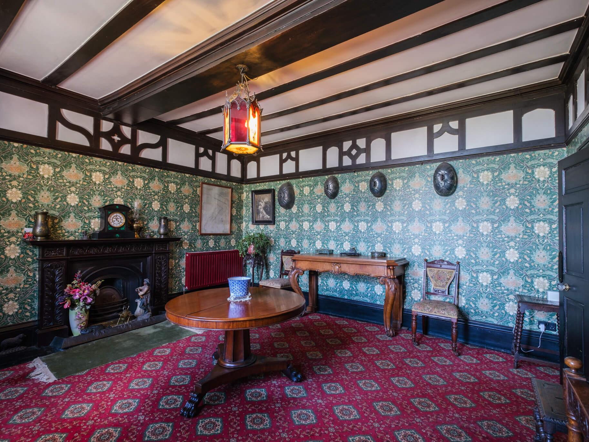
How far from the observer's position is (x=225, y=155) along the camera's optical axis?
19.9ft

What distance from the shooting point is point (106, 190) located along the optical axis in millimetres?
4256

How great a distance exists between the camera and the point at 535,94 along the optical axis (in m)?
3.38

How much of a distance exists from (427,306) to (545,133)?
8.26 feet

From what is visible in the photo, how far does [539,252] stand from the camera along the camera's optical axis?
331cm

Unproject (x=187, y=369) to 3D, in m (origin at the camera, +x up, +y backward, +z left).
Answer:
(-1.48, -2.89, 1.06)

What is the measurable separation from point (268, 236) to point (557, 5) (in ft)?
16.5

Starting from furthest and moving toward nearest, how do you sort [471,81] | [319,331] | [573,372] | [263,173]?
[263,173] → [319,331] → [471,81] → [573,372]

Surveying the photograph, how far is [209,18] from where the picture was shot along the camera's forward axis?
2437mm

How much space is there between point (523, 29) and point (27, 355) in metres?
5.92

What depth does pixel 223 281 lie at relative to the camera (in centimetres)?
577

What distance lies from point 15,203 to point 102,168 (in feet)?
3.46

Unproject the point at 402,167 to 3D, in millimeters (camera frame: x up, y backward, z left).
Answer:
(828, -4349, -1668)

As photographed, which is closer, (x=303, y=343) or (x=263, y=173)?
(x=303, y=343)

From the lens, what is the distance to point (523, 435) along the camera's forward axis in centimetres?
190

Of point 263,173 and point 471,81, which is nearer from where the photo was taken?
point 471,81

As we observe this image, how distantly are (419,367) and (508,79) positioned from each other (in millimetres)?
3382

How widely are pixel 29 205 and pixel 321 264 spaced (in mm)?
3799

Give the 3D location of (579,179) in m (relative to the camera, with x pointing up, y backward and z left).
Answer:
(0.34, -2.25, -2.33)

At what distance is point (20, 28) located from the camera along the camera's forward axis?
2693 mm

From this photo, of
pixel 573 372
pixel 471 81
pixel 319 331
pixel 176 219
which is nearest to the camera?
pixel 573 372

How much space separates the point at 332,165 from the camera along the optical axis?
203 inches
